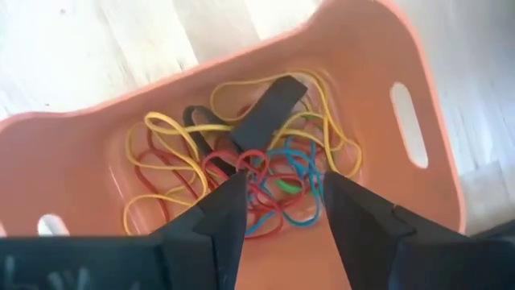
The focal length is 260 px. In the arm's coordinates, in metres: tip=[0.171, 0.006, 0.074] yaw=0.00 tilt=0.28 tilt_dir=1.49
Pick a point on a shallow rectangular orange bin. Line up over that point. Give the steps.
Shallow rectangular orange bin: at (67, 170)
Going straight down, the gripper lands at: (271, 164)
Gap right in the image ≈ -0.121 m
Gap up in the image ≈ -0.002 m
Image right, in the arm's axes = (cos(yaw), sin(yaw)) = (cos(0.00), sin(0.00)) = (1.000, 0.000)
Image up, in the arm's axes = (-sin(yaw), cos(yaw)) = (0.000, 1.000)
Move = gap right × image right + gap up × image up = -0.121 × (1.000, 0.000) + (-0.002) × (0.000, 1.000) = (-0.121, -0.002) m
New position = tip + move = (0.171, 0.006) + (-0.121, -0.002) = (0.050, 0.004) m
Length of the move = √((-0.121)² + (-0.002)²) = 0.121 m
Lined up before moving (within 0.02 m)? 0.121 ≥ 0.02, so no
